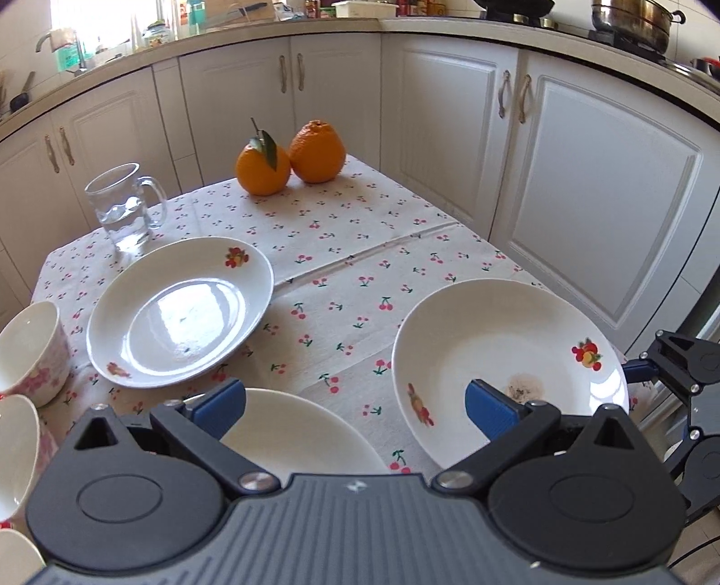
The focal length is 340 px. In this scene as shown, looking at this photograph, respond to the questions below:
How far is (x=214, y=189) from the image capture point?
1.543 feet

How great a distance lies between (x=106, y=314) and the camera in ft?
0.811

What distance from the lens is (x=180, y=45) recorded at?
2.280 feet

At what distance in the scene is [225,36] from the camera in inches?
29.55

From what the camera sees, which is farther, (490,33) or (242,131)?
(242,131)

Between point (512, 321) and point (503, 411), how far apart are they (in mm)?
177

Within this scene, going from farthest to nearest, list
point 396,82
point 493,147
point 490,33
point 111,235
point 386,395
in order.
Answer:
point 396,82, point 493,147, point 490,33, point 111,235, point 386,395

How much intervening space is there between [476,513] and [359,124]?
140.2 cm

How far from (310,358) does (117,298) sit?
20.1cm

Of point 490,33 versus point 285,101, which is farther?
point 285,101

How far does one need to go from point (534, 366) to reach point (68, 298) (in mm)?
498

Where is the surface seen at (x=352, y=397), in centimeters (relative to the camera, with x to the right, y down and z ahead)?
(-0.5, 7.3, 22.6)

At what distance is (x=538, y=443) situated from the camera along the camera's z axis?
73 mm

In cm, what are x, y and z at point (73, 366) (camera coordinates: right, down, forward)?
(-27.4, 6.9, 23.0)

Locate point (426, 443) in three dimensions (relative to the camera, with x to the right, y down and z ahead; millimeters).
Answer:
(37, 83, 170)

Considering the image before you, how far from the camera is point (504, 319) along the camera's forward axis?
26.0 centimetres

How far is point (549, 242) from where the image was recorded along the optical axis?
854 mm

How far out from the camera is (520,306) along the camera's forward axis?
26.0 centimetres

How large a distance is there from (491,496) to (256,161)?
43.8 centimetres

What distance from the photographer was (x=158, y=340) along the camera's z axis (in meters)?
0.259

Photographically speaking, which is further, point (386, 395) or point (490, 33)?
point (490, 33)

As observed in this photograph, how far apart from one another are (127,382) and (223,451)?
7.14 inches

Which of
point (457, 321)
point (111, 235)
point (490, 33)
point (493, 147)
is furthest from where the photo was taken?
point (493, 147)
